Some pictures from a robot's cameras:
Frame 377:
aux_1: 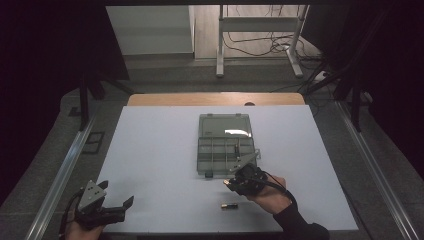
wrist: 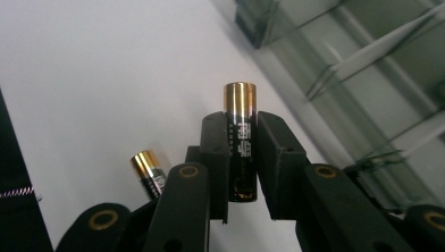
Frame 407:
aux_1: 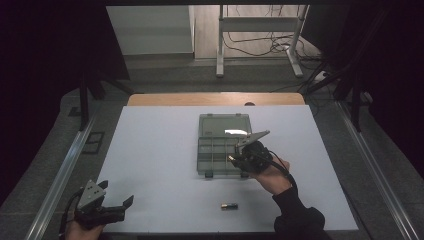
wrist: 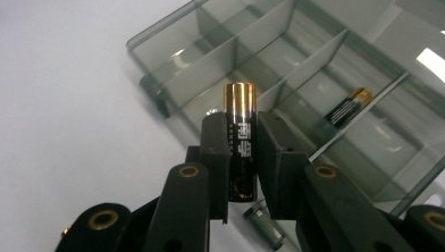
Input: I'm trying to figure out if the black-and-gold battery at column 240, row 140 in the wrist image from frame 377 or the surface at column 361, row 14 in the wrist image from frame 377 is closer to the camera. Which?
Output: black-and-gold battery at column 240, row 140 in the wrist image from frame 377
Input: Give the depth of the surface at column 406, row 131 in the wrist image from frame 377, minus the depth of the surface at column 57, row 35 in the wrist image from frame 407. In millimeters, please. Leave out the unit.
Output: -86
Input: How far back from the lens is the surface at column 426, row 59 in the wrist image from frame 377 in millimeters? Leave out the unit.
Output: 141
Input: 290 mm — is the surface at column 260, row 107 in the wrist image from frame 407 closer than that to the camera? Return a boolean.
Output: true
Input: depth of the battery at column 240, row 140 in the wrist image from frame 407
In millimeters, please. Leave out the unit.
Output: 99
